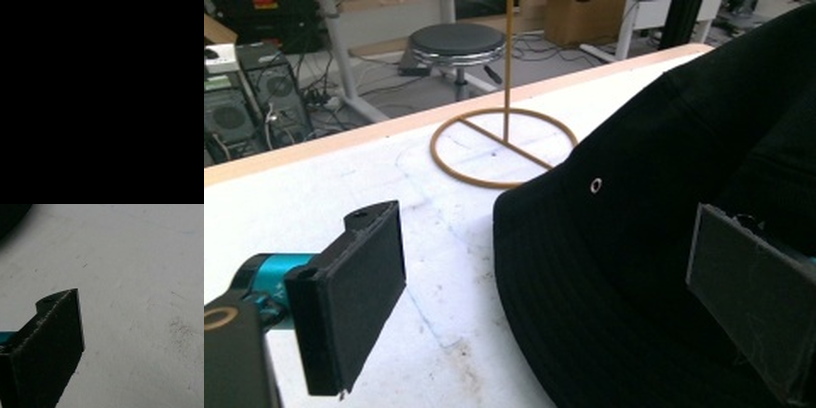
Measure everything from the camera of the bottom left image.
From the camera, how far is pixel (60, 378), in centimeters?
9 centimeters or so.

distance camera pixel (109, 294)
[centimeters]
Its depth is about 23 centimeters.

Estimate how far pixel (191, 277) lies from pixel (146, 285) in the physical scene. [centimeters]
It's about 4 centimeters.

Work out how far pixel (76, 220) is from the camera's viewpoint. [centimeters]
Its depth is about 30 centimeters.

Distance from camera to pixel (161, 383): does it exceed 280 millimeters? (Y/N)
N.

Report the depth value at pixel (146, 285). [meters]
0.22 meters or so.

